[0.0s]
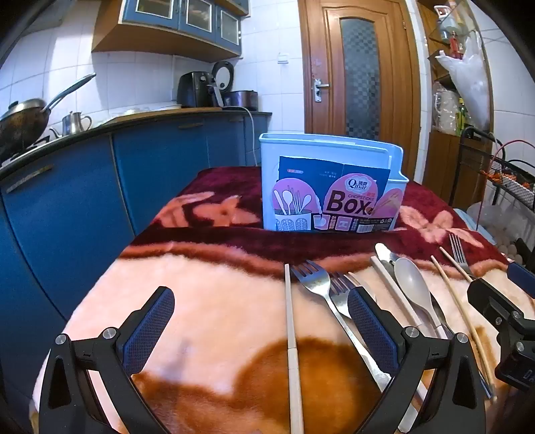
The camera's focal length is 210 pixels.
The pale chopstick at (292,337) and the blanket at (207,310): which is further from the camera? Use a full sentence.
Comparing how far the pale chopstick at (292,337) and the blanket at (207,310) are from the camera, the farther is the blanket.
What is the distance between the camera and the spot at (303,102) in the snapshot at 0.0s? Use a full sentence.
The spot at (303,102) in the snapshot at 0.0s is at a depth of 1276 mm.
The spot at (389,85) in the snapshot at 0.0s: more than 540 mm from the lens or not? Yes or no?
yes
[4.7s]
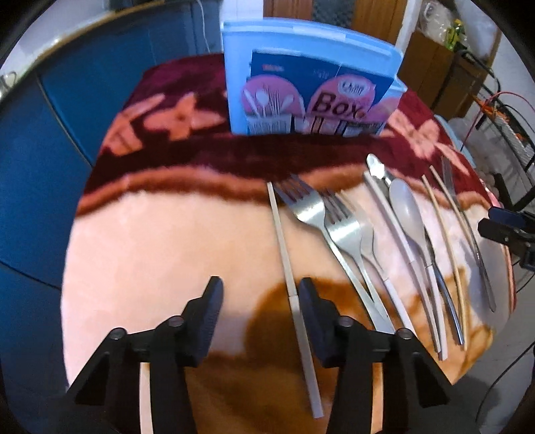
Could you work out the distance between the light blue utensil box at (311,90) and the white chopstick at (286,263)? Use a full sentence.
Measured point to point, the light blue utensil box at (311,90) and the white chopstick at (286,263) are 138 mm apart.
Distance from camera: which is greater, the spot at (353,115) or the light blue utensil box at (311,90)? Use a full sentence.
Checking the spot at (353,115) against the light blue utensil box at (311,90), the farther from the camera turns out to be the spot at (353,115).
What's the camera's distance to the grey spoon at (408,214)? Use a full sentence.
The grey spoon at (408,214) lies at roughly 145 mm from the camera.
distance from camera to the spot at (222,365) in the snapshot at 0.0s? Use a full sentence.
The spot at (222,365) in the snapshot at 0.0s appears at a camera distance of 110 mm.
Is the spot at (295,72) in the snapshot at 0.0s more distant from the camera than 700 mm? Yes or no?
yes
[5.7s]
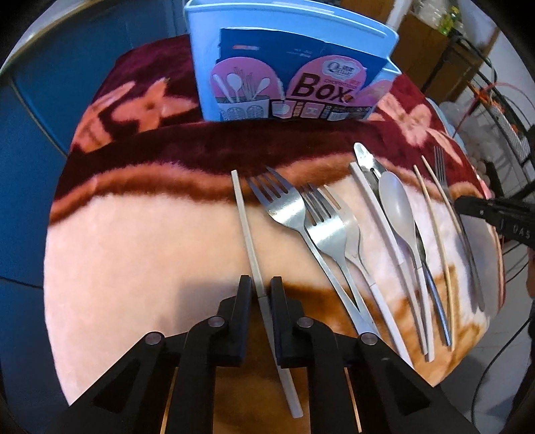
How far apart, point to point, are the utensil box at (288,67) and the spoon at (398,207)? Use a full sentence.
The actual distance between the utensil box at (288,67) and the spoon at (398,207) is close to 133 mm.
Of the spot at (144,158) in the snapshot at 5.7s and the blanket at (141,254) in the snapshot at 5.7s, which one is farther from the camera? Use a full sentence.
Out of the blanket at (141,254) in the snapshot at 5.7s and the spot at (144,158) in the snapshot at 5.7s, the one further from the camera is the spot at (144,158) in the snapshot at 5.7s.
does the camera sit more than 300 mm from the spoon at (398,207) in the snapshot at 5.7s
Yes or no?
no
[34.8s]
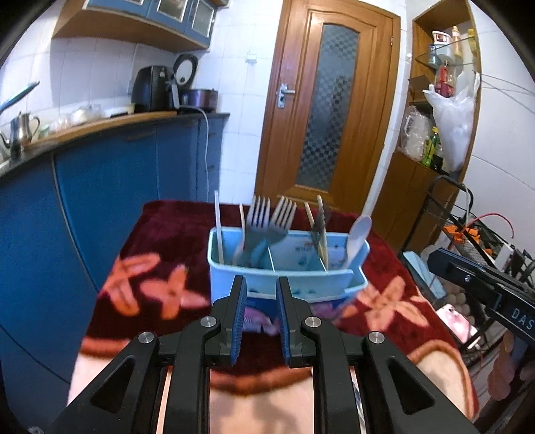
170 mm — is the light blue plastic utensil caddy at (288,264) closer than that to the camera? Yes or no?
no
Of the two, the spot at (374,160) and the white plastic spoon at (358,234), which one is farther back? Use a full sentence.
In terms of distance to the camera, between the spot at (374,160) and the white plastic spoon at (358,234) the larger belongs to the spot at (374,160).
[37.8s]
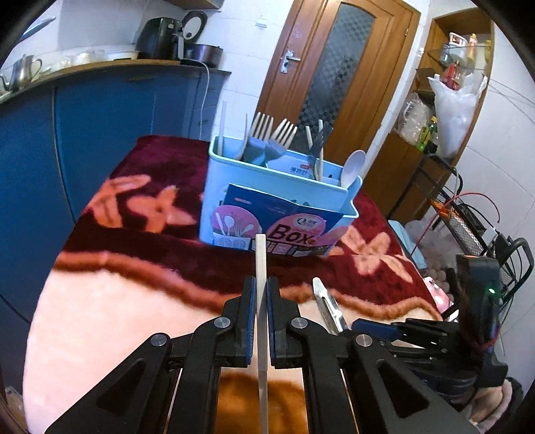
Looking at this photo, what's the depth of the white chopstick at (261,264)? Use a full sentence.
In camera coordinates, the white chopstick at (261,264) has a depth of 124 mm.
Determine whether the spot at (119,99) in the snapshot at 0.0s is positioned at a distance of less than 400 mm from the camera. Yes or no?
no
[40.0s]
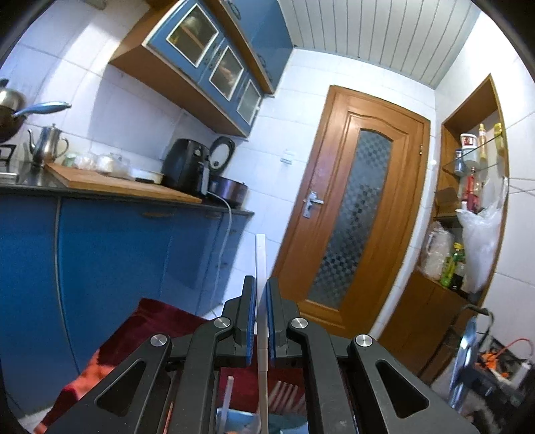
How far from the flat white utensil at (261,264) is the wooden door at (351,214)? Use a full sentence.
Between the wooden door at (351,214) and the flat white utensil at (261,264), the distance is 1305 mm.
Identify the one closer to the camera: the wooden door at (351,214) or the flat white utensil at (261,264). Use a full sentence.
Depth-wise, of the wooden door at (351,214) and the flat white utensil at (261,264), the nearer is the flat white utensil.
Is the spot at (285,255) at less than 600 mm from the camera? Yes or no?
no
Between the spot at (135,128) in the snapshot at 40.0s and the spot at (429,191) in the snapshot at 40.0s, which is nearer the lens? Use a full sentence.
Checking the spot at (429,191) in the snapshot at 40.0s against the spot at (135,128) in the snapshot at 40.0s, the one with less depth is the spot at (135,128) in the snapshot at 40.0s.
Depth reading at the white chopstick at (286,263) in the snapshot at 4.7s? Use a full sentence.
The depth of the white chopstick at (286,263) in the snapshot at 4.7s is 137 mm.
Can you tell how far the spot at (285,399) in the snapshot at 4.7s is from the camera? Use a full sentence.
By my estimate, the spot at (285,399) in the snapshot at 4.7s is 98 mm from the camera.
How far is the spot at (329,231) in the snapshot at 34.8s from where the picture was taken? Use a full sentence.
From where the picture was taken, the spot at (329,231) in the snapshot at 34.8s is about 472 mm away.
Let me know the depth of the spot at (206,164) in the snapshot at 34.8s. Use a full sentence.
The camera is separated from the spot at (206,164) in the snapshot at 34.8s by 1263 mm.
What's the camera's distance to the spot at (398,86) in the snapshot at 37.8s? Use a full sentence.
The depth of the spot at (398,86) in the snapshot at 37.8s is 951 mm.
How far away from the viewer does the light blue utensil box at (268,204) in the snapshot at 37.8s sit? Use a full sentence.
The light blue utensil box at (268,204) in the snapshot at 37.8s sits 187 mm from the camera.
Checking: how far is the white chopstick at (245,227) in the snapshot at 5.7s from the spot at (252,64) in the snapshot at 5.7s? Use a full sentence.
The distance separating the white chopstick at (245,227) in the snapshot at 5.7s and the spot at (252,64) in the snapshot at 5.7s is roughly 113 mm.
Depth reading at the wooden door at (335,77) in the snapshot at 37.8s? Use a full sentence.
Looking through the camera, the wooden door at (335,77) in the snapshot at 37.8s is about 1046 mm away.
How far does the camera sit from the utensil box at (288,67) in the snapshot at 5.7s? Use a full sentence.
Along the camera's viewing axis, the utensil box at (288,67) in the snapshot at 5.7s is 108 mm out.
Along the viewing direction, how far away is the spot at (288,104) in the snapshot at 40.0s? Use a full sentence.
The distance between the camera and the spot at (288,104) in the snapshot at 40.0s comes out to 1384 mm.
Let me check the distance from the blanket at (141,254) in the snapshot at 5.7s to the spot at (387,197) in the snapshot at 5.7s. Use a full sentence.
The spot at (387,197) in the snapshot at 5.7s lies at a distance from the blanket at (141,254) in the snapshot at 5.7s of about 187 mm.
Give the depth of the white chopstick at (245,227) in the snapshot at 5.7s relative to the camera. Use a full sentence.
The camera is separated from the white chopstick at (245,227) in the snapshot at 5.7s by 134 mm.
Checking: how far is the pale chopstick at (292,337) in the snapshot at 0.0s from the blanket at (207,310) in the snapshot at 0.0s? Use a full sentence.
The distance of the pale chopstick at (292,337) in the snapshot at 0.0s from the blanket at (207,310) in the snapshot at 0.0s is about 69 mm.
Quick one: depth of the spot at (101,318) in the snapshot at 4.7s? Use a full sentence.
From the lens, the spot at (101,318) in the snapshot at 4.7s is about 113 mm away.
